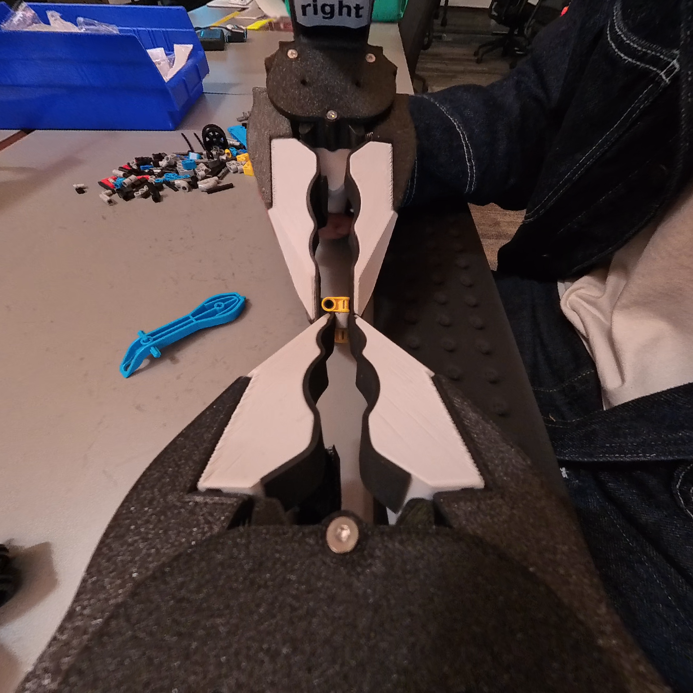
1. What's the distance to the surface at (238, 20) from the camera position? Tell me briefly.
Maybe 963 mm.
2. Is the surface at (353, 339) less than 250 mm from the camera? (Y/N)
Y
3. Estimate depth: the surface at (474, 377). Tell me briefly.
Approximately 182 mm.
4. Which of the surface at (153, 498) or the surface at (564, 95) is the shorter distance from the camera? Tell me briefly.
The surface at (153, 498) is the nearer one.
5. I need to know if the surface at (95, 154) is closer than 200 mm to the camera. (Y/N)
N
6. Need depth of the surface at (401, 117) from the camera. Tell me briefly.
Depth: 166 mm.
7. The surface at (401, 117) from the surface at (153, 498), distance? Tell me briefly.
Around 206 mm.
